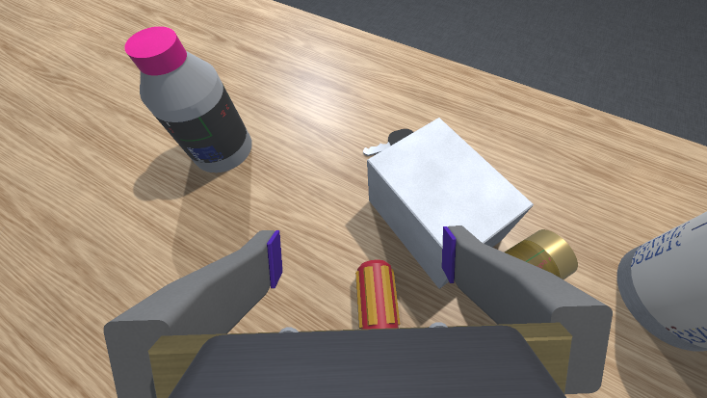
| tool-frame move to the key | 27 millimeters right, 34 millimeters up and 152 millimeters forward |
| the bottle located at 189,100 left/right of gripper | Left |
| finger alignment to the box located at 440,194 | 48 millimeters right and 11 millimeters up |
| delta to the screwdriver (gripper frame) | 9 millimeters right, 51 millimeters down and 44 millimeters forward |
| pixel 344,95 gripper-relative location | 16 millimeters left, 74 millimeters up and 196 millimeters forward |
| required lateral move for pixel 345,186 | Left |
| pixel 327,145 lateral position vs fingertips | 30 millimeters left |
